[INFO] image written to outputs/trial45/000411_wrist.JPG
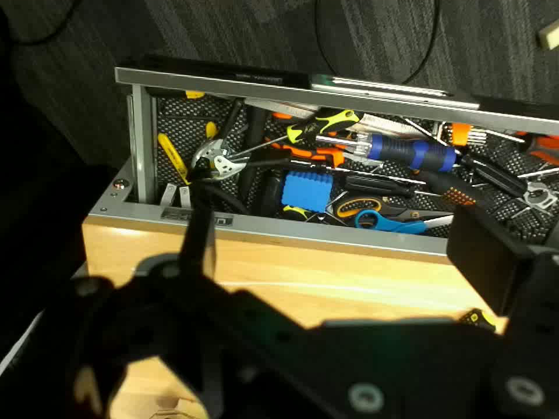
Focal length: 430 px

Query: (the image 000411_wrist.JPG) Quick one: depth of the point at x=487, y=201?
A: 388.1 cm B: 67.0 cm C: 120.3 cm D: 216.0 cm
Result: B
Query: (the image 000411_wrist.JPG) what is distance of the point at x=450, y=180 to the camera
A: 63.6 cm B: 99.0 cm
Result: A
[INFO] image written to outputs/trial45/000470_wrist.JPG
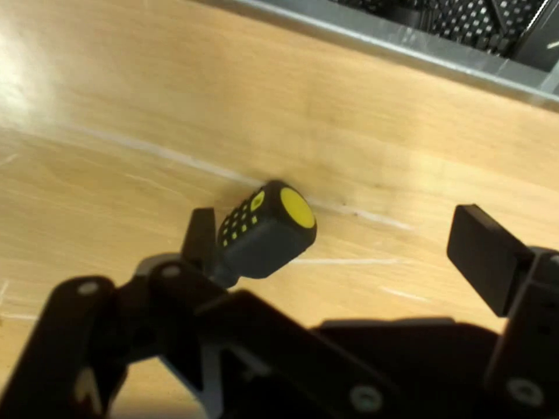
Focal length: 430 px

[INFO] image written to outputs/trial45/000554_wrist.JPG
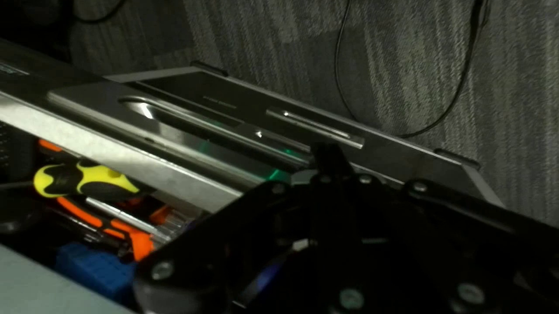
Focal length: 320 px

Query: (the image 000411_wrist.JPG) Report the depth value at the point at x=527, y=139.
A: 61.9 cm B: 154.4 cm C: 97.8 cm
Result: A
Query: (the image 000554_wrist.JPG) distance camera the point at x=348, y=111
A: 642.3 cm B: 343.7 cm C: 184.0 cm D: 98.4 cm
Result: D
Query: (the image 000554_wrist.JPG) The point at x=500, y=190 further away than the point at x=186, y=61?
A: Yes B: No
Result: B
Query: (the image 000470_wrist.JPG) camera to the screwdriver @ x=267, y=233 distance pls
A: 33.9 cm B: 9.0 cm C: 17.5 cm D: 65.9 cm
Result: C
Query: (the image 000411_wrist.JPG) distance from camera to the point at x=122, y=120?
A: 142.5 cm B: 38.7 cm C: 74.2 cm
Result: A
